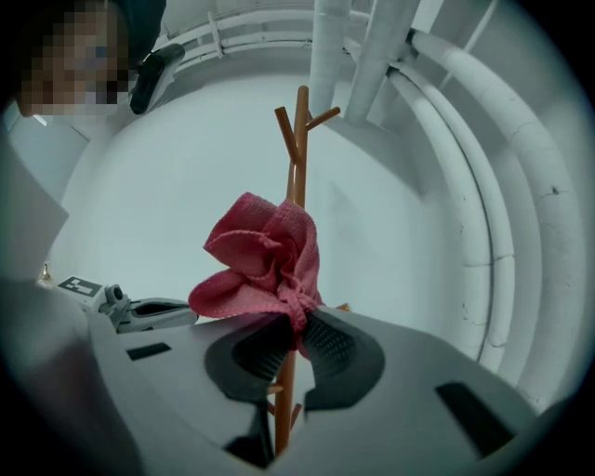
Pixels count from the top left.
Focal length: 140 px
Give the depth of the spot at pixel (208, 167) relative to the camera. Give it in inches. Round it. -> 20
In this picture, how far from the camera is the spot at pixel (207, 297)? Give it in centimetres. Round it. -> 9
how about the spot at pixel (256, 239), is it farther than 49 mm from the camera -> Yes
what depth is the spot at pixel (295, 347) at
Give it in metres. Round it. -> 0.10
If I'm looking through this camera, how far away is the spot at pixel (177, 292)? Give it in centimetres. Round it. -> 39
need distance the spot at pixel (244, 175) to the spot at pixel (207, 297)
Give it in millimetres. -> 511
